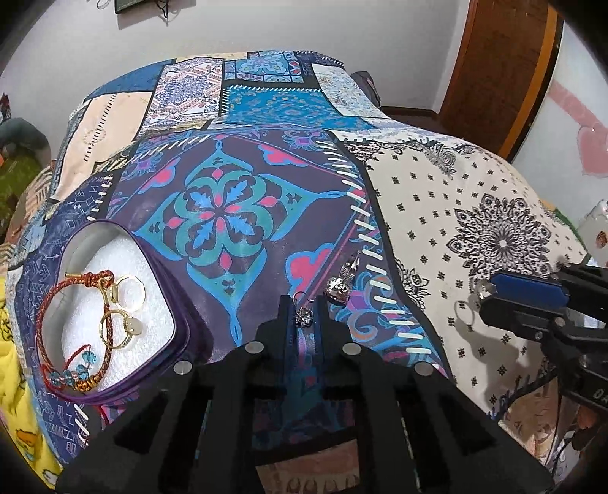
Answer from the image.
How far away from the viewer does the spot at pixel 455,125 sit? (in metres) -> Around 1.49 m
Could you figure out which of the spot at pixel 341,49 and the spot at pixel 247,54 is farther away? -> The spot at pixel 341,49
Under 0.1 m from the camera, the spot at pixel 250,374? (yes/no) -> Yes
